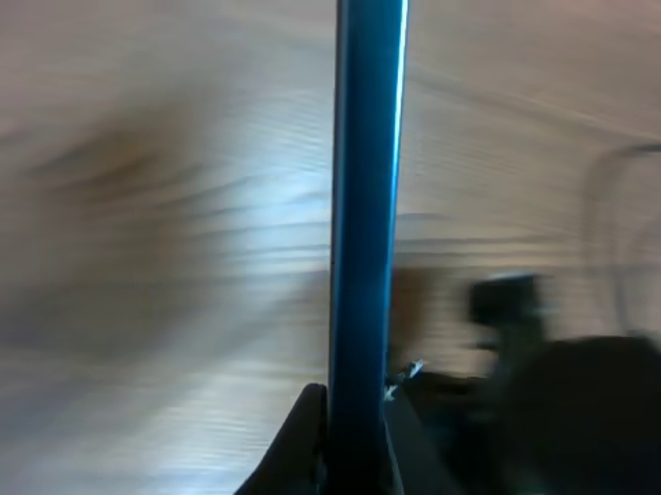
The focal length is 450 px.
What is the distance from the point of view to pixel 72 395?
259mm

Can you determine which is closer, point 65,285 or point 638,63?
point 65,285

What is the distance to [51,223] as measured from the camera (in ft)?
0.81

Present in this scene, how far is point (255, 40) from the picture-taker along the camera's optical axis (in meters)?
0.27

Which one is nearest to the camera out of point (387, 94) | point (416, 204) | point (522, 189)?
point (387, 94)

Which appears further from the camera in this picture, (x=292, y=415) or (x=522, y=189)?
(x=522, y=189)

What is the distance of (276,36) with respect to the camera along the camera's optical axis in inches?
10.87

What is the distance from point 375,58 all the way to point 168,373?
26.0 centimetres

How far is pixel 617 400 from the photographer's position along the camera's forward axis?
122 millimetres

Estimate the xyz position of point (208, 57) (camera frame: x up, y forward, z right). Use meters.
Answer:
(0.113, 0.265, -0.072)

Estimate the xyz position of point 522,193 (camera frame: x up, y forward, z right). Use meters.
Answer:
(0.042, 0.346, 0.149)

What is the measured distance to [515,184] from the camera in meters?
0.34

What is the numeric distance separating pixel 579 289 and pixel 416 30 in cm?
24.8

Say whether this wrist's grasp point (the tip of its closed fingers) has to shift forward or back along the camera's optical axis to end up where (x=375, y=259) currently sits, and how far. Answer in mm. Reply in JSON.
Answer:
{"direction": "back", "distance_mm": 28}

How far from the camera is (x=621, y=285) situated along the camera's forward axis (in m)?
0.39

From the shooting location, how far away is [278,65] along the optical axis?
10.96 inches

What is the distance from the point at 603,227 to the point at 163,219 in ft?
1.15

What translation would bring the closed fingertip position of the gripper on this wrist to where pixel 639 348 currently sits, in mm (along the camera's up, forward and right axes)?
(3, 39, 94)

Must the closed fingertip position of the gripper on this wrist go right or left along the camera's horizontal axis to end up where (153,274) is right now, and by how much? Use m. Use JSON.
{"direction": "left", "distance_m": 0.105}

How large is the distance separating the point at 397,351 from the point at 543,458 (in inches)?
8.16

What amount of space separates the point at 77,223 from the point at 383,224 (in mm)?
238

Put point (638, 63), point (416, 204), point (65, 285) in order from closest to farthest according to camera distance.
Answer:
1. point (65, 285)
2. point (416, 204)
3. point (638, 63)

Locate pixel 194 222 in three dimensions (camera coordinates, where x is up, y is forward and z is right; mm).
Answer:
(15, 271, -82)

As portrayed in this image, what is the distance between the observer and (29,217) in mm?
244

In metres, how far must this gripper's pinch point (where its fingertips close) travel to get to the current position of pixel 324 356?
0.21

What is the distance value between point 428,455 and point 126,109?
255mm

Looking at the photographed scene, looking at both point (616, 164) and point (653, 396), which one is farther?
point (616, 164)
